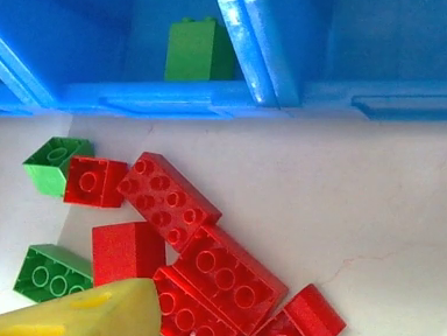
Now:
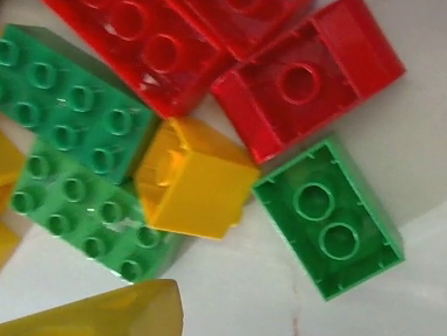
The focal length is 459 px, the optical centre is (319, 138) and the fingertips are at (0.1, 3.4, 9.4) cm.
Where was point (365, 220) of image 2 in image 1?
out of view
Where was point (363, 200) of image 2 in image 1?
out of view
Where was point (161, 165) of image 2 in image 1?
out of view
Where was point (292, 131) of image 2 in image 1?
out of view
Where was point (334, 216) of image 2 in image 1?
out of view
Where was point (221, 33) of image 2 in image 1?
[235, 321]
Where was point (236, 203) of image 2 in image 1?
out of view
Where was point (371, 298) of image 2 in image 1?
out of view
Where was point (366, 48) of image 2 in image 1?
[315, 320]
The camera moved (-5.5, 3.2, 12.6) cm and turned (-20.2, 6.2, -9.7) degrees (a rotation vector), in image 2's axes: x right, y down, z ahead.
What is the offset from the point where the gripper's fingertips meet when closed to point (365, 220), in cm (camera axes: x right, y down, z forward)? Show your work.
Same point in image 1: out of view, so can't triangulate
Estimated depth ≈ 15.9 cm
Right of the camera = (x - centre x) × depth / focal length = (365 - 319) × 15.9 / 459 = 1.6 cm
Down from the camera = (y - centre y) × depth / focal length = (220 - 138) × 15.9 / 459 = 2.8 cm
Offset = (right, down, depth) - fingertips = (1.6, 2.8, 15.9) - (0.1, 3.4, 9.4) = (1.5, -0.6, 6.5) cm
Between the fingers? no
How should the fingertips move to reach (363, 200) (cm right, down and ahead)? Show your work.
Same point in image 1: out of view, so can't triangulate
Estimated depth ≈ 14.9 cm
Right of the camera = (x - centre x) × depth / focal length = (363 - 319) × 14.9 / 459 = 1.4 cm
Down from the camera = (y - centre y) × depth / focal length = (200 - 138) × 14.9 / 459 = 2.0 cm
Offset = (right, down, depth) - fingertips = (1.4, 2.0, 14.9) - (0.1, 3.4, 9.4) = (1.3, -1.4, 5.5) cm
Between the fingers? no
